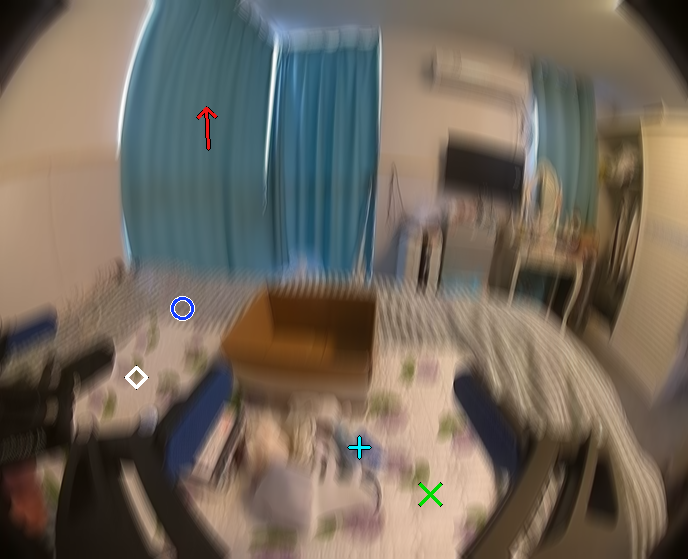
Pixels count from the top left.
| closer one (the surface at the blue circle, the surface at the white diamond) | The surface at the white diamond |
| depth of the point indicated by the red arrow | 112.7 centimetres |
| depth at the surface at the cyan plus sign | 27.2 centimetres |
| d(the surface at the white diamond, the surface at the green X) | 54.0 centimetres |
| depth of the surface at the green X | 23.9 centimetres |
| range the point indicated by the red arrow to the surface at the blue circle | 127.6 centimetres |
